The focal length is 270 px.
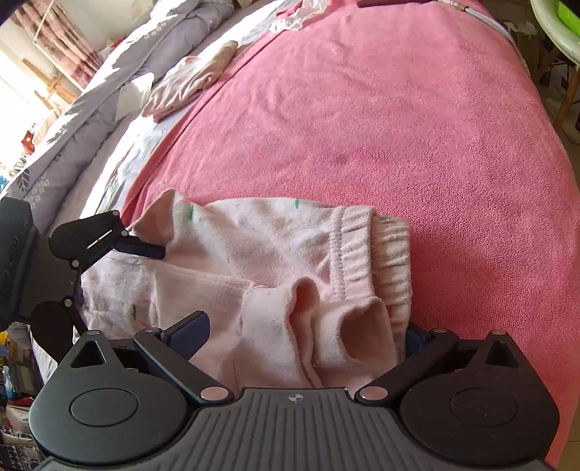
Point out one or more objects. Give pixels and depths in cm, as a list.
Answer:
- pink bed cover (399,127): 21.0 cm

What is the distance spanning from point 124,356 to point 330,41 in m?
0.468

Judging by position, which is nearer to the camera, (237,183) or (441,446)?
(441,446)

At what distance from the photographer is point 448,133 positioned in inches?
7.35

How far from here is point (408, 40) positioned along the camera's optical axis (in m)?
0.260

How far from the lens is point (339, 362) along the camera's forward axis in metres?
0.111

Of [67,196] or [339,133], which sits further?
[67,196]

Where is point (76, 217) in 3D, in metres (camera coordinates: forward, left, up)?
(0.527, 0.571, 0.073)

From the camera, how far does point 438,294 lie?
148mm

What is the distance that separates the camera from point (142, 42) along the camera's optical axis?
660 mm

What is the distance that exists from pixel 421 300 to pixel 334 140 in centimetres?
16.2

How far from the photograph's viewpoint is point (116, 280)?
0.240 metres

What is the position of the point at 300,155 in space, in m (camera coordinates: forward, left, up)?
(0.246, -0.004, 0.086)

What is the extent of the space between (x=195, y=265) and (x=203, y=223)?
37 mm

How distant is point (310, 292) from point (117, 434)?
101 millimetres

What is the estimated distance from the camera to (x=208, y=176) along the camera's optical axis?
0.971 ft

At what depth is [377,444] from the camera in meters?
0.040

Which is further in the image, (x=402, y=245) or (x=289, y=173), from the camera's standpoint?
(x=289, y=173)
